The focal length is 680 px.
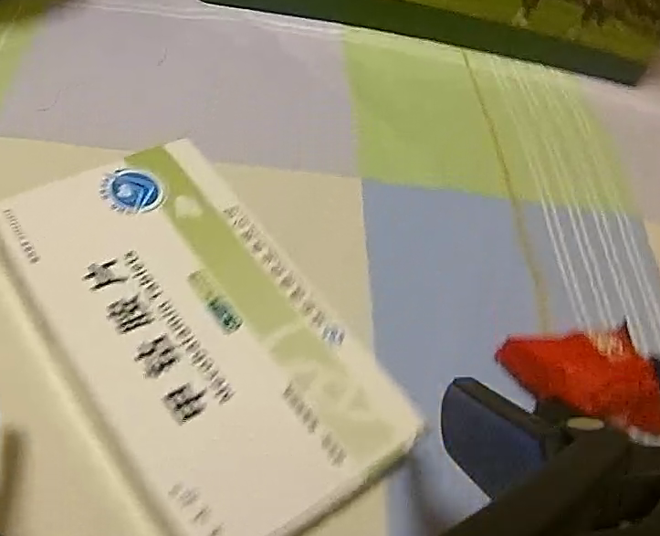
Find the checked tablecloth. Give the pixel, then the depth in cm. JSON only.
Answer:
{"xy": [141, 93], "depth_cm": 25.7}

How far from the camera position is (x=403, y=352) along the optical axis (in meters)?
0.218

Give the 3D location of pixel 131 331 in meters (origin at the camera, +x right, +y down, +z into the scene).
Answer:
(-0.049, 0.016, 0.166)

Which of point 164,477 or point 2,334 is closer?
point 164,477

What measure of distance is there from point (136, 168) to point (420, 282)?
0.105 metres

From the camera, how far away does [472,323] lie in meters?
0.234

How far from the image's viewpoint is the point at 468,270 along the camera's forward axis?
0.248m

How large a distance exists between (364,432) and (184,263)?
6.6cm

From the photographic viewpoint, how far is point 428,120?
0.298 metres

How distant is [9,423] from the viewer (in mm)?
165

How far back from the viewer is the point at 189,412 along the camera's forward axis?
158 millimetres

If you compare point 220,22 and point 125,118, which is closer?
point 125,118

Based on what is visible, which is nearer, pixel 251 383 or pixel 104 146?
pixel 251 383

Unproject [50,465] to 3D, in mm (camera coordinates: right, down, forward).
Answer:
(-71, 53, 162)

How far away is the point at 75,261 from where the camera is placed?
17.2 cm

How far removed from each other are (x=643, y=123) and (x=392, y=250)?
8.35 inches

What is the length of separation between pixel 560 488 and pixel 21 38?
0.270 m

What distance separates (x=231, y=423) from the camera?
0.159 m
